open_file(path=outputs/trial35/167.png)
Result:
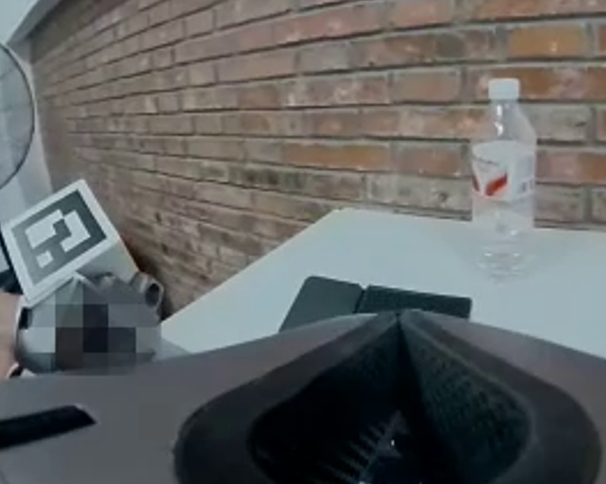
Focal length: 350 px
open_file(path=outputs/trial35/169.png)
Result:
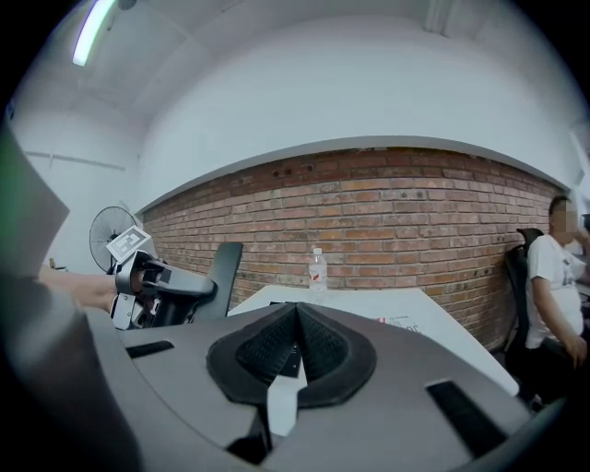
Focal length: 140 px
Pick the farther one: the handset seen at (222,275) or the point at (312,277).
The point at (312,277), I'd say.

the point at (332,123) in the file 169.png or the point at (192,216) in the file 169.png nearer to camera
The point at (332,123) in the file 169.png is nearer.

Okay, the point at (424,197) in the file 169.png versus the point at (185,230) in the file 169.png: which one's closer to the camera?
The point at (424,197) in the file 169.png, by the look of it.

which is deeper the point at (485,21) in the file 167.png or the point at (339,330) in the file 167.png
Probably the point at (485,21) in the file 167.png.

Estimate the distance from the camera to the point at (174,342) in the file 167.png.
Looks like 0.398 metres.

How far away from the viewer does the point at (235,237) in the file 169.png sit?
The point at (235,237) in the file 169.png sits about 0.847 metres away.

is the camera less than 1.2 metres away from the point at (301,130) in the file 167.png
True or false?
true

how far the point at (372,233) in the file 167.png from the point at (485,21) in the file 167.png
Somewhere around 0.363 metres.

